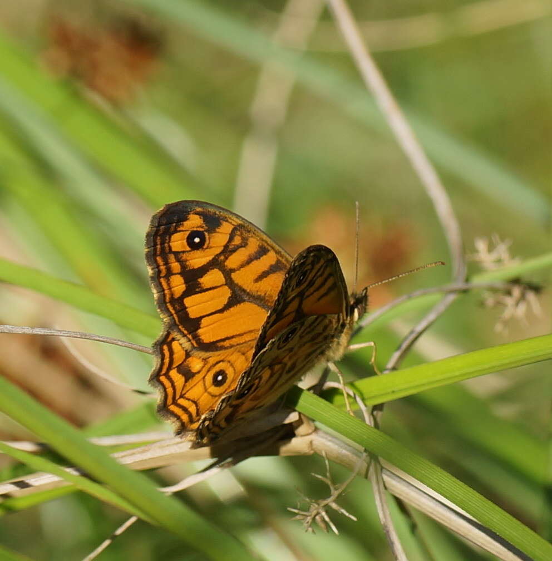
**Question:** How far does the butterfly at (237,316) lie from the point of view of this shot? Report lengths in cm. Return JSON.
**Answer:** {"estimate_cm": 12.5}

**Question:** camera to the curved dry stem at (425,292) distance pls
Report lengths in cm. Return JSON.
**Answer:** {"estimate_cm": 12.8}

